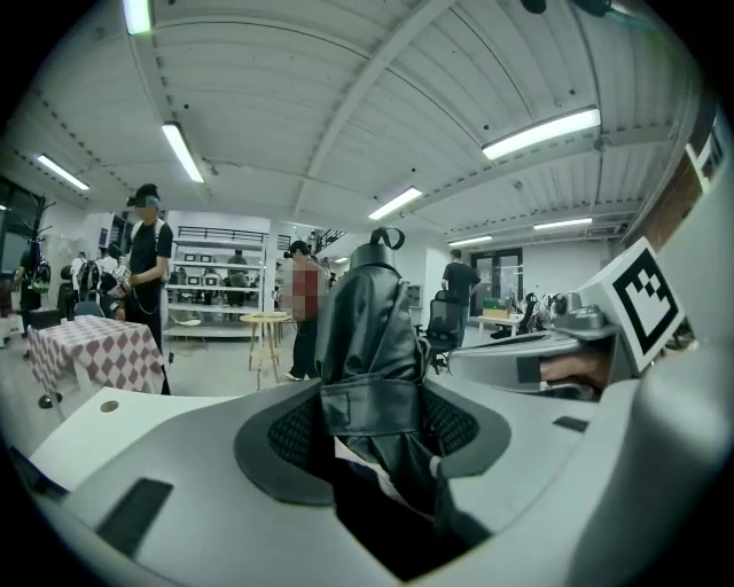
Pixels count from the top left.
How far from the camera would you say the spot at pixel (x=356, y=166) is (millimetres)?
2148 millimetres.
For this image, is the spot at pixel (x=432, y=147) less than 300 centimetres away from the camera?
Yep.
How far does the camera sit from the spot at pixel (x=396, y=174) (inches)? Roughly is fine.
90 inches.
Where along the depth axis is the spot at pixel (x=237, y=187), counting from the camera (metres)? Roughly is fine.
2.40 metres.
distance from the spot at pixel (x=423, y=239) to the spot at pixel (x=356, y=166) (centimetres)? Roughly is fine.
278 centimetres.
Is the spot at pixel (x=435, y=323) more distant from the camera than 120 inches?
Nope.
